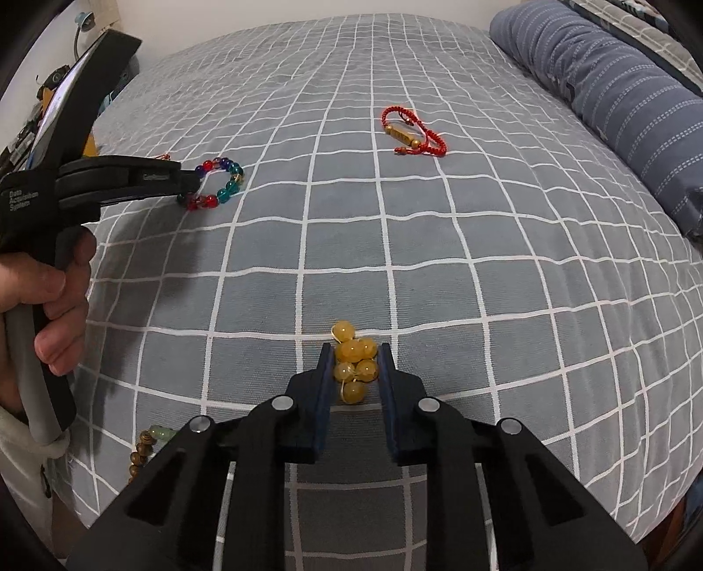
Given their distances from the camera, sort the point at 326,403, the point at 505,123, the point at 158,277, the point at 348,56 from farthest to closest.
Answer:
the point at 348,56
the point at 505,123
the point at 158,277
the point at 326,403

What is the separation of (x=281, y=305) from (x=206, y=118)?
0.342 metres

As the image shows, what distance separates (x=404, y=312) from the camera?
0.136m

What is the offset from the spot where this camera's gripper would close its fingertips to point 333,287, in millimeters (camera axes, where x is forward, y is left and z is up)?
(14, 14, 36)

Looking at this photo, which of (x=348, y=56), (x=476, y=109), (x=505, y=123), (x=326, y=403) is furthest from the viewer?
(x=348, y=56)

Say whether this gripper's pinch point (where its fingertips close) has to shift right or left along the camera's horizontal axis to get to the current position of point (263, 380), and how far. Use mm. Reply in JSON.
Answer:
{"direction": "left", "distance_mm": 47}

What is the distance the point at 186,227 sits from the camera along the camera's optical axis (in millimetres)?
165

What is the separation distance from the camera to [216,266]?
148 mm

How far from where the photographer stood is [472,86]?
34.1 cm

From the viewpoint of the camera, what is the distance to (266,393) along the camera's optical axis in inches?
4.56

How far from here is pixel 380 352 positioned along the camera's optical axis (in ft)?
0.367

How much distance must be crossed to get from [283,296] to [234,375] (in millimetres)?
49

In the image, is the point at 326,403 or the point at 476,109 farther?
the point at 476,109

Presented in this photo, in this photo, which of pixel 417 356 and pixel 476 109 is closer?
pixel 417 356

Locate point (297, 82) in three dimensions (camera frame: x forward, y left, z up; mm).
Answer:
(337, 99, 327)

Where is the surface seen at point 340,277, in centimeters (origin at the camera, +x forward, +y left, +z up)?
(14.7, 1.0, 0.5)

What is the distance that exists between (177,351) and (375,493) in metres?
0.124

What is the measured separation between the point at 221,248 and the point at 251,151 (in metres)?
0.118

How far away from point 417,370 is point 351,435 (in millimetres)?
43

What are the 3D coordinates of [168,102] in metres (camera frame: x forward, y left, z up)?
(0.392, 0.432, 0.416)

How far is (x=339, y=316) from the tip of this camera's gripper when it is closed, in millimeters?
25

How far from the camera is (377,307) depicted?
0.138 m

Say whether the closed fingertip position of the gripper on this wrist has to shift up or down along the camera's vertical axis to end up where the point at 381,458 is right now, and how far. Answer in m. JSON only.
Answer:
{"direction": "down", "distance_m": 0.039}

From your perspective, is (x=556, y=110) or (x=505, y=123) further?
(x=556, y=110)

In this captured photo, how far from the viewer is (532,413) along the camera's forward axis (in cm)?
10.7

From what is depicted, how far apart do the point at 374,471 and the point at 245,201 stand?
0.182m

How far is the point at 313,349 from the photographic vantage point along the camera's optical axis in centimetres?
12.7
